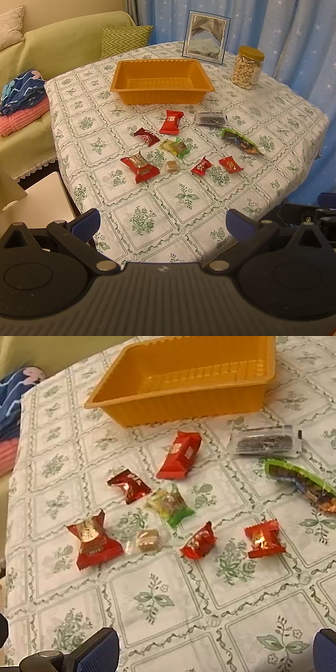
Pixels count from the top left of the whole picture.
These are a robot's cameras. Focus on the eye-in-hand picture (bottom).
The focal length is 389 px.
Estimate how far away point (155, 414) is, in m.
0.528
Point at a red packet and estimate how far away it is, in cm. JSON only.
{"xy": [180, 453], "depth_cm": 44.8}
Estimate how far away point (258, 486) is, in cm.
42.0
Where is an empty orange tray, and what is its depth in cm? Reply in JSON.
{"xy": [114, 401], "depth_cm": 49.4}
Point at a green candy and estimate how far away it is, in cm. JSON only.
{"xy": [172, 505], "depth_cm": 40.6}
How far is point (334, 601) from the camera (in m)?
0.314
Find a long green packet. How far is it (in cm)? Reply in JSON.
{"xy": [314, 485], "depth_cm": 36.9}
